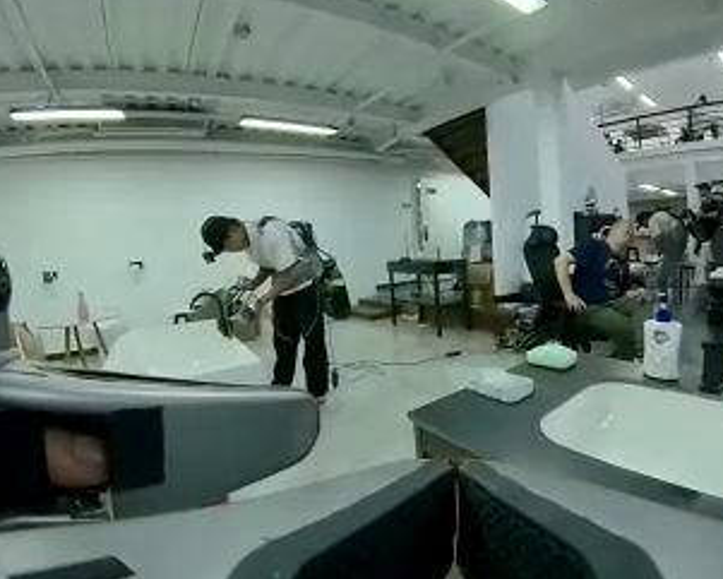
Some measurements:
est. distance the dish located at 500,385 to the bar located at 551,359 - 20 centimeters
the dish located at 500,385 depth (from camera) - 60 centimeters
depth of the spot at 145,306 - 473 centimeters
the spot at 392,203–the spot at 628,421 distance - 570 centimeters
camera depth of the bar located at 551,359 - 71 centimeters
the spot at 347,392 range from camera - 265 centimeters
